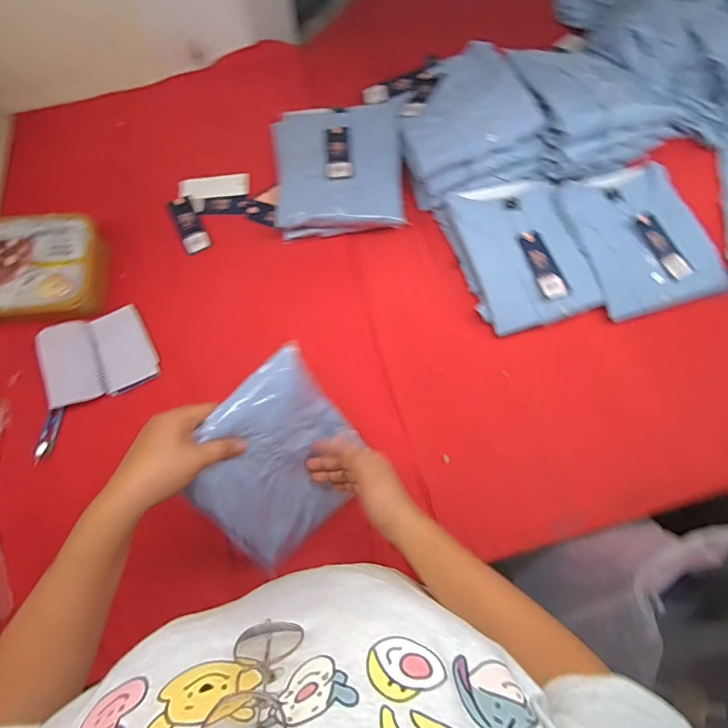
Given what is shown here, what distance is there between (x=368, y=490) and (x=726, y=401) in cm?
60.9

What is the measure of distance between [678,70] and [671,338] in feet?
1.66

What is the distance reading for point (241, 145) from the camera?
0.94 meters

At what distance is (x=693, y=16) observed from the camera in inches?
33.35

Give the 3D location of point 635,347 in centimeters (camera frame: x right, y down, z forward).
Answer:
(44.4, -2.7, 71.2)

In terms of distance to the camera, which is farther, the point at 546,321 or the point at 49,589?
the point at 546,321

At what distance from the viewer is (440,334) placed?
735 millimetres

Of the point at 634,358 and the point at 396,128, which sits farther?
the point at 396,128

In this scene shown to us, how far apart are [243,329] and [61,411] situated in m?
0.31

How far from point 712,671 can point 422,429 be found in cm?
72.3

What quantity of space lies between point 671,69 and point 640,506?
0.78 m

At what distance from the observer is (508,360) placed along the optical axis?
70.6cm

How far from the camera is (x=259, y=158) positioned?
36.59 inches

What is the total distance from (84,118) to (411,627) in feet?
3.58

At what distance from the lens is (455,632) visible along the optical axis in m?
0.30

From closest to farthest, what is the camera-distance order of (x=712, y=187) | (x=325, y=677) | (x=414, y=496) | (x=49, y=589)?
(x=325, y=677)
(x=49, y=589)
(x=414, y=496)
(x=712, y=187)

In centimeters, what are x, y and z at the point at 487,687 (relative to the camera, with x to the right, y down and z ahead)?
(7.5, 19.5, 26.2)

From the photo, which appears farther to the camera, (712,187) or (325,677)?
(712,187)

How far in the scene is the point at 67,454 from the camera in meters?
0.68

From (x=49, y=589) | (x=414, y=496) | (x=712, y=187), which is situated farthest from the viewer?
(x=712, y=187)

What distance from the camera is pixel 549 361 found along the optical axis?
703 mm

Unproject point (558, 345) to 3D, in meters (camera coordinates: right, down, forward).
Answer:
(0.318, -0.030, 0.709)

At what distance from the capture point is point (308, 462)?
59.2cm
